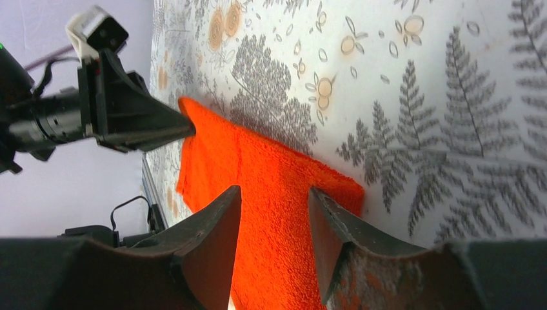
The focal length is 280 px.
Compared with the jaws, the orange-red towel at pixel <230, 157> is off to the left.
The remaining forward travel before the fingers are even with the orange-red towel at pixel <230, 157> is 62 millimetres.
